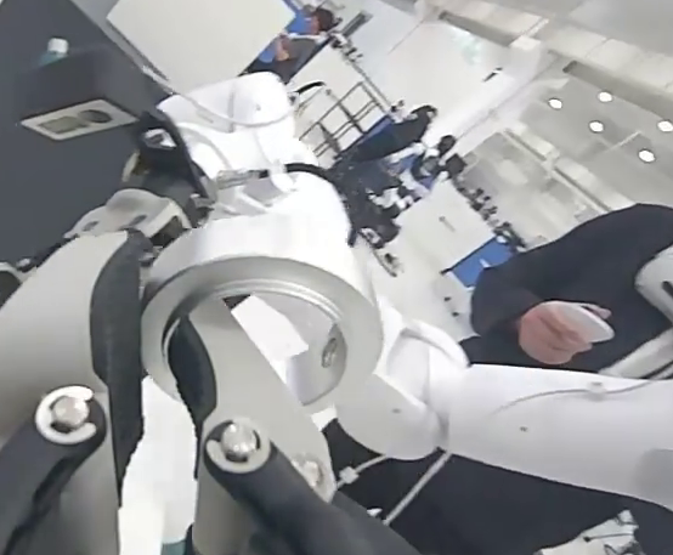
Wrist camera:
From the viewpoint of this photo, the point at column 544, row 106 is 778.3 centimeters away.
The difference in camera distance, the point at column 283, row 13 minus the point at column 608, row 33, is -673.1 centimeters.
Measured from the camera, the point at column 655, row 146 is 744.5 centimeters away.
